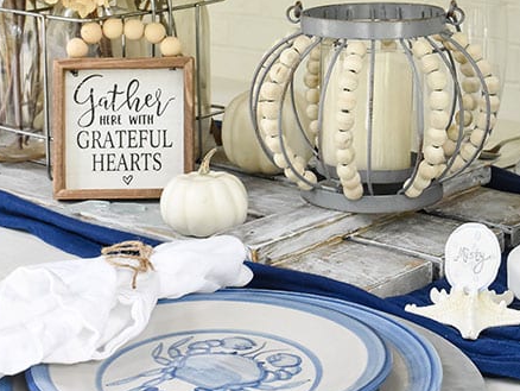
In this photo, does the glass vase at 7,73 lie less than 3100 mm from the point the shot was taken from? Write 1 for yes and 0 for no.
1
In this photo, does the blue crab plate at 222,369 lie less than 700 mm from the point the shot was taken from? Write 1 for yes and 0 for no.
0
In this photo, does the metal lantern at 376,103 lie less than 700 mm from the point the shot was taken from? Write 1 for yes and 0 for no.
0
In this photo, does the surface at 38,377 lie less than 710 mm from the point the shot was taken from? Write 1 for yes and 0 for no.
0
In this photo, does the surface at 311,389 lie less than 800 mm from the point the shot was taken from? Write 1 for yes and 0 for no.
0
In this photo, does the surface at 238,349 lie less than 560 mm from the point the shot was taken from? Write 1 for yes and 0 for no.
0
